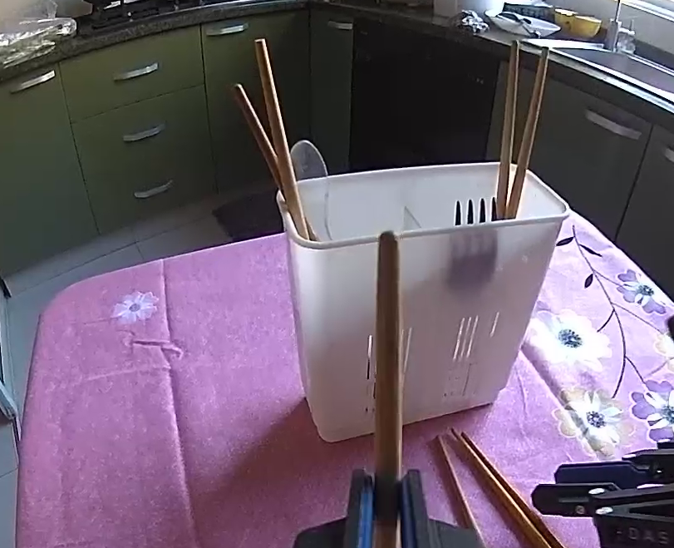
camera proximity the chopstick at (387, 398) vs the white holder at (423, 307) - the chopstick
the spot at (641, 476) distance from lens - 0.23 m
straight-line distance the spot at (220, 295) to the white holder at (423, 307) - 0.24 m
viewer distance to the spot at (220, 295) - 0.44 m
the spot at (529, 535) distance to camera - 0.26 m
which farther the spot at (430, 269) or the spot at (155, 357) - the spot at (155, 357)
